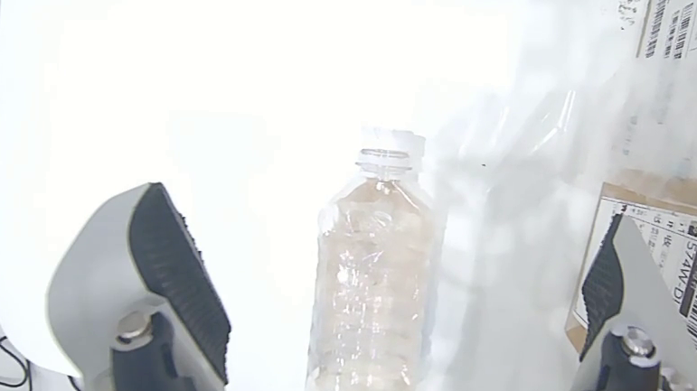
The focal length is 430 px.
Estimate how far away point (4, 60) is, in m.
0.281
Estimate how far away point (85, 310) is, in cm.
8.6
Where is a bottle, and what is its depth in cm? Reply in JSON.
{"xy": [377, 234], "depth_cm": 26.1}
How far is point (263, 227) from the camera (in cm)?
28.7
